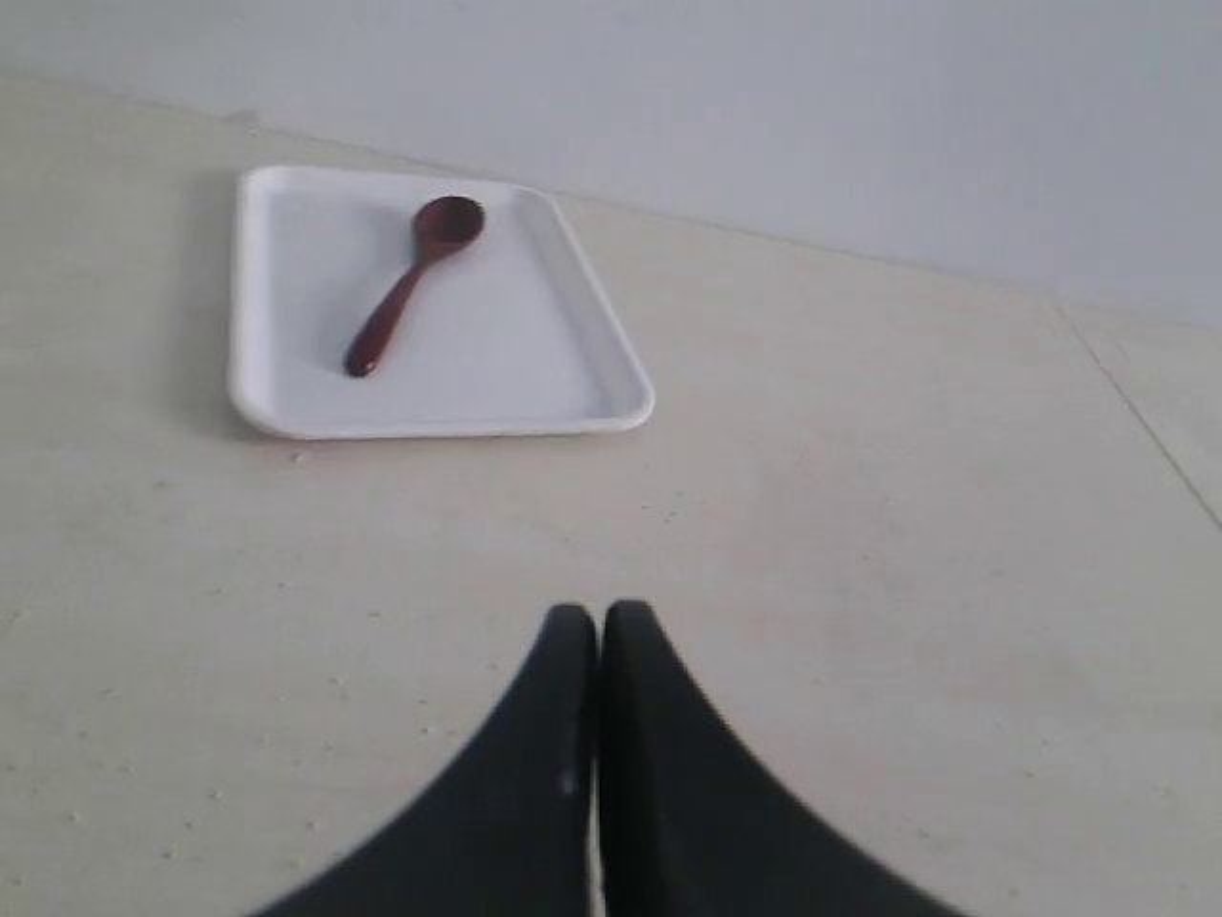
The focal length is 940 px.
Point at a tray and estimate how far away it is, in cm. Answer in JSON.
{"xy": [516, 373], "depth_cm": 47.4}
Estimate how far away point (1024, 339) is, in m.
0.64
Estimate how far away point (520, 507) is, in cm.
39.7
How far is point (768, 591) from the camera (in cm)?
38.6
